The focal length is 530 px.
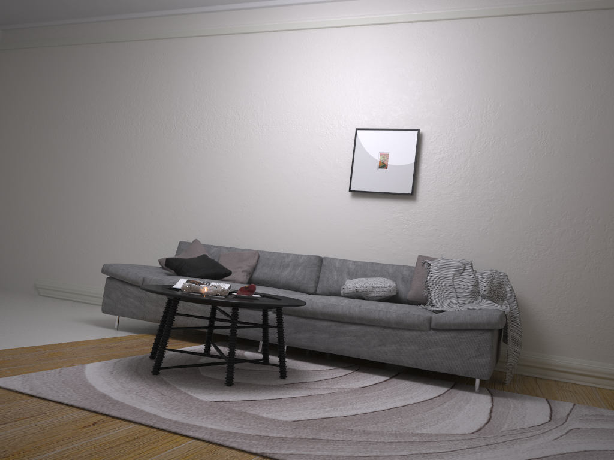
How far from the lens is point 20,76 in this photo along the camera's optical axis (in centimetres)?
645

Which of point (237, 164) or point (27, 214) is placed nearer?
point (237, 164)

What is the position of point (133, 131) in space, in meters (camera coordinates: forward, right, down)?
(5.73, -2.10, -1.07)

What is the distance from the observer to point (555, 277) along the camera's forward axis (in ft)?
13.4

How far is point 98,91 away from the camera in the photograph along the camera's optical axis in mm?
5977

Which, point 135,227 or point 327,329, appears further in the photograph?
point 135,227

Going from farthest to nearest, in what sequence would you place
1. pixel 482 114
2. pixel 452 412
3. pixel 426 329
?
pixel 482 114
pixel 426 329
pixel 452 412

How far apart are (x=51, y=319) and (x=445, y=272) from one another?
317 cm

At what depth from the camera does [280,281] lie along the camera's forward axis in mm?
4470

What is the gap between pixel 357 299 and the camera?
3.90 metres

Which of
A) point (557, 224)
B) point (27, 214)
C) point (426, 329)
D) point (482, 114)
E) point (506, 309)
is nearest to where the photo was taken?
point (426, 329)

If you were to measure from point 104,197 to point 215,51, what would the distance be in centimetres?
199

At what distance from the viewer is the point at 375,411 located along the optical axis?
249 centimetres

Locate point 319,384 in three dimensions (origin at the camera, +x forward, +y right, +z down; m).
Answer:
(2.93, -0.05, 0.85)

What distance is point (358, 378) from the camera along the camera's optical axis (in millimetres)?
3198

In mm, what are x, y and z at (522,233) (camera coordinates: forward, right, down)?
(4211, 1540, 21)

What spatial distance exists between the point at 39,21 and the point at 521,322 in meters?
6.31

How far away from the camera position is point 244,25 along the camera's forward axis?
5.36 meters

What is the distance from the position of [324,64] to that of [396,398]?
10.9ft

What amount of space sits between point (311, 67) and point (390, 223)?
170cm

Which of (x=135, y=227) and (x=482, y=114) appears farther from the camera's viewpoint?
(x=135, y=227)

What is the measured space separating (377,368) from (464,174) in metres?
1.78

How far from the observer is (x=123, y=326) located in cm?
437
